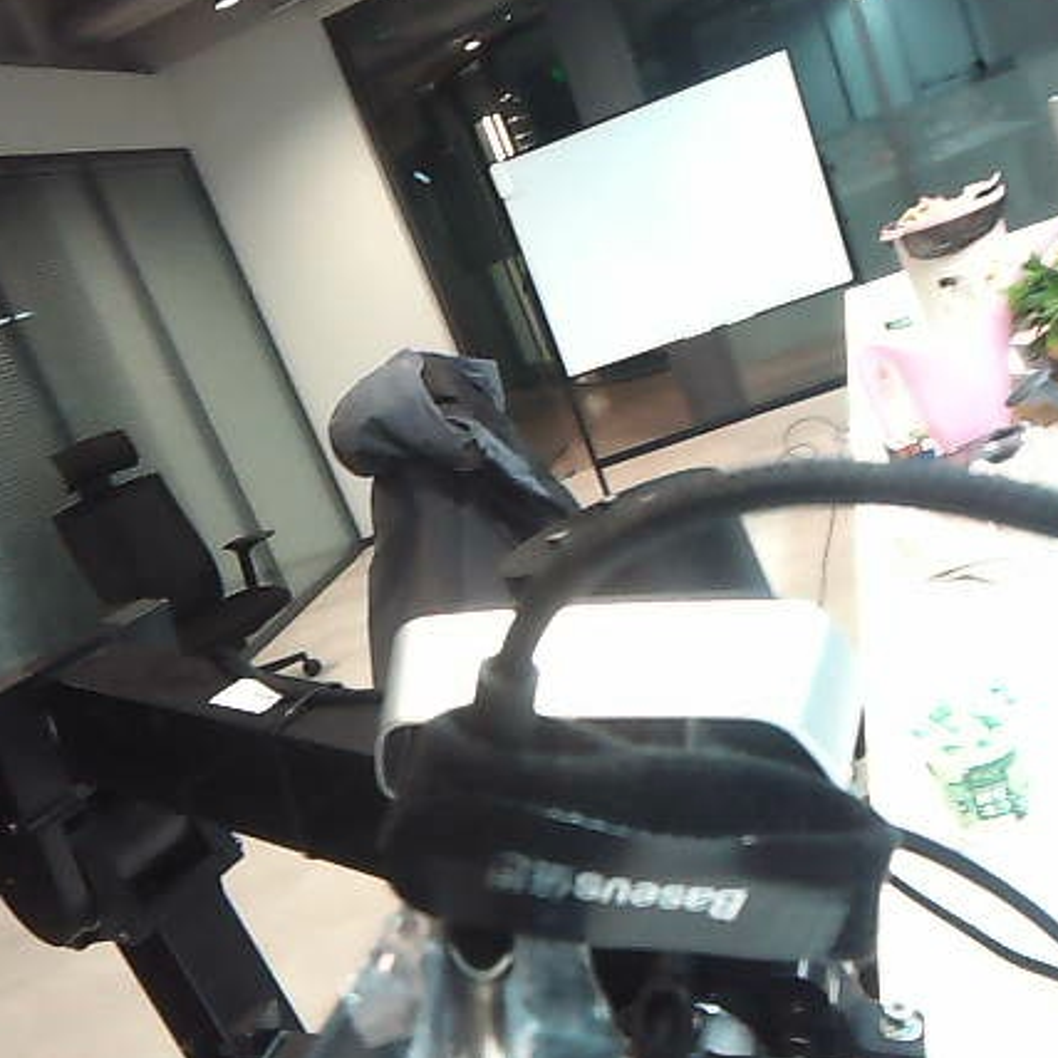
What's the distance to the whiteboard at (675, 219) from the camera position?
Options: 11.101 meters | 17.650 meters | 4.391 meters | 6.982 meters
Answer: 4.391 meters
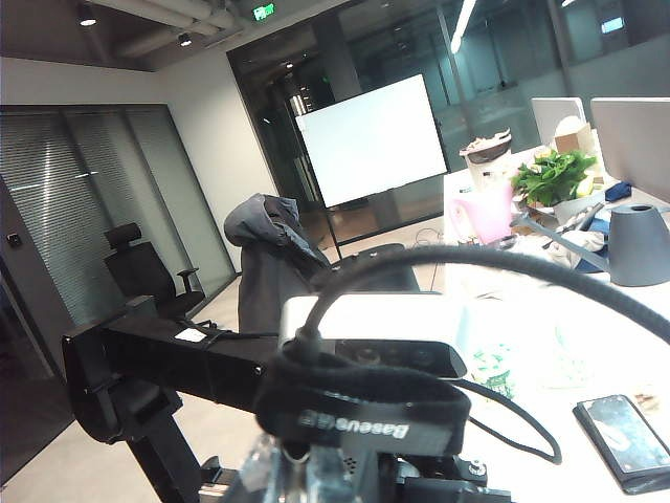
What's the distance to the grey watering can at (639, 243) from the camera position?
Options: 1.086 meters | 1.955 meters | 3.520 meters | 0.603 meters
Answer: 1.086 meters
